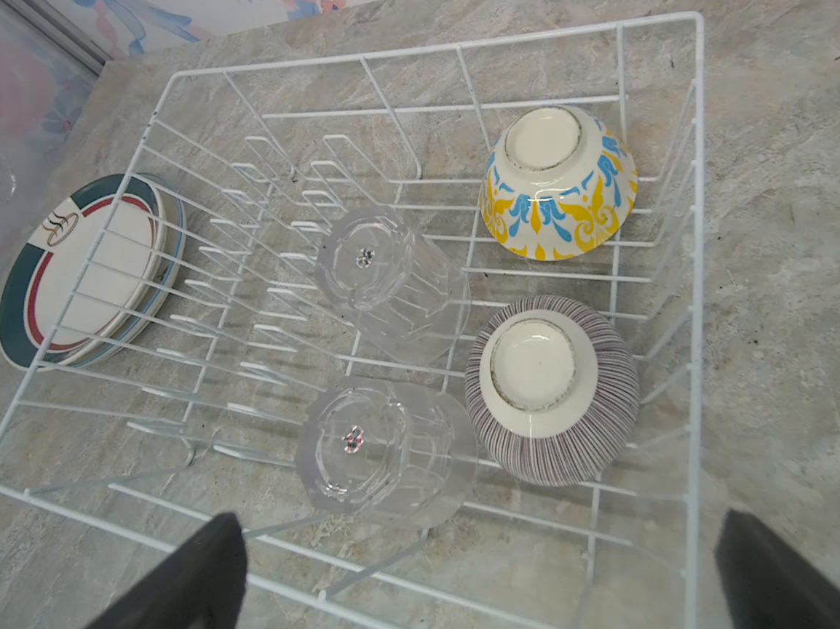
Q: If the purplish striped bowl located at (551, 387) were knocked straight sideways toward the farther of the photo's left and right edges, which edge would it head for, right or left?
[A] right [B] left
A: B
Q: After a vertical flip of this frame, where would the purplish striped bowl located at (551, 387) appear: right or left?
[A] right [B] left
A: A
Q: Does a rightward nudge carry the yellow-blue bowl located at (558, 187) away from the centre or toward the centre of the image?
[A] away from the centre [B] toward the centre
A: A
